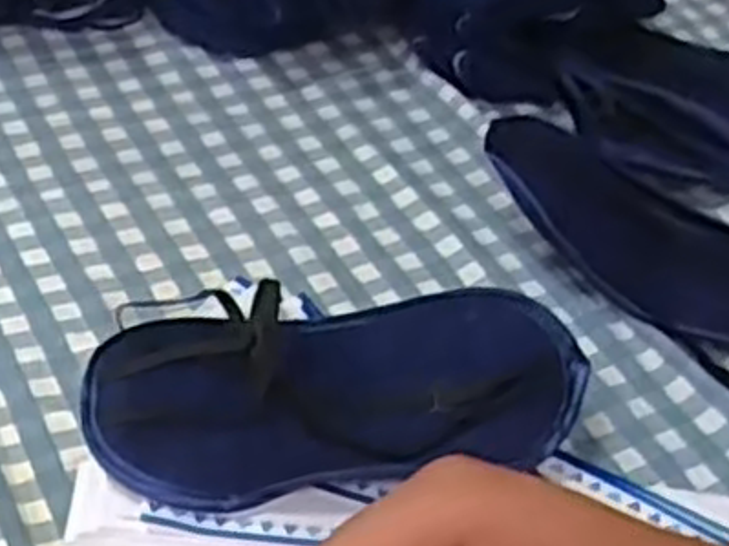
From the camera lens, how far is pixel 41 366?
0.446 metres

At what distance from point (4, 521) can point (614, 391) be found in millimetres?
227

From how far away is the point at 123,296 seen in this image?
478mm

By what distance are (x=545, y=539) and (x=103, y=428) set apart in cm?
23.0

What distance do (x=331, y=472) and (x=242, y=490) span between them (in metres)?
0.031

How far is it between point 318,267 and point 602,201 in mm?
124

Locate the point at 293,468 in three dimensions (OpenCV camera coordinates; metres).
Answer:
(-0.024, 0.066, 0.407)

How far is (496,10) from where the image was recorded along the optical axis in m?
0.567

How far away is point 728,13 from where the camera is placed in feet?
2.225

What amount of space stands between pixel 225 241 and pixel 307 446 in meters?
0.123

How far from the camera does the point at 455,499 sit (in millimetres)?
207

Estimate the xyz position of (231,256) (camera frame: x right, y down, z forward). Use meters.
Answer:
(-0.054, -0.006, 0.501)

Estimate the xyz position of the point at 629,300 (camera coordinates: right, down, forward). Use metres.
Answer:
(0.107, 0.012, 0.500)

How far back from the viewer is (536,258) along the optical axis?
0.518 metres

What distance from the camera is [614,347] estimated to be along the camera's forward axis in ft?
1.593

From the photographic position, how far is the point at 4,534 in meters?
0.382

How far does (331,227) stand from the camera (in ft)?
1.709
